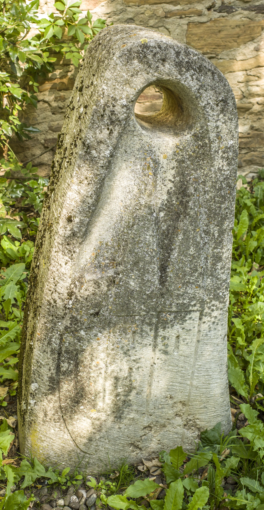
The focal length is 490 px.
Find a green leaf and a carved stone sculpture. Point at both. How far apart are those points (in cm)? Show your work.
Green leaf: pixel (141, 488), depth ~ 114.5 cm
Carved stone sculpture: pixel (132, 261), depth ~ 106.1 cm
Difference in the image plane ~ 53.4 cm
Depth difference = 114.5 - 106.1 = 8.4 cm
Distance = sqrt(difference in the image plane**2 + depth difference**2) = sqrt(53.4**2 + 8.4**2) = 54.1 cm
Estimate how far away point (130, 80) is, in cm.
93.4
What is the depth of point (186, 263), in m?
1.09
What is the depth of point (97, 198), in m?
1.00
